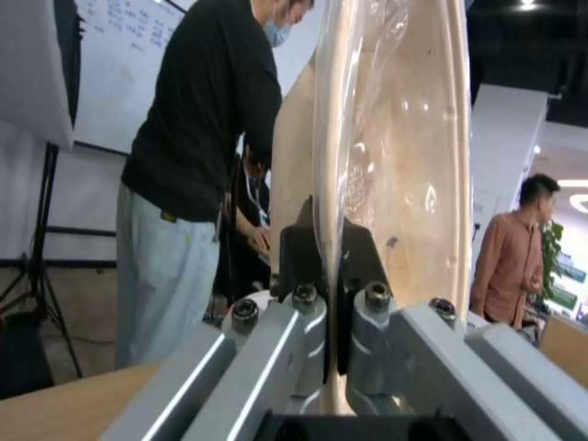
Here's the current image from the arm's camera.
Tell me: the point at (95, 205) or the point at (516, 108), which is nearer the camera?
a: the point at (95, 205)
b: the point at (516, 108)
=> a: the point at (95, 205)
Say whether the bowl at pixel (398, 153) is located less than 400mm from the camera that shot this.
a: No
b: Yes
=> b: Yes
How much more distant than the point at (92, 29) is the point at (518, 71)?
a: 741mm
b: 1446mm
c: 2823mm
d: 5509mm
=> c: 2823mm
Please report the distance between the lens and the point at (372, 79).
a: 168mm
b: 1474mm
c: 715mm
d: 347mm
=> a: 168mm
Depth to the point at (357, 152), please.
a: 175mm
b: 97mm
=> a: 175mm
What's the distance from my viewpoint to the point at (372, 107)?
a: 89mm
b: 174mm
c: 339mm
d: 46mm
=> b: 174mm
In three-dimensional space, how far apart are the point at (518, 71) and the point at (372, 79)?
a: 6230mm
b: 3738mm
=> a: 6230mm
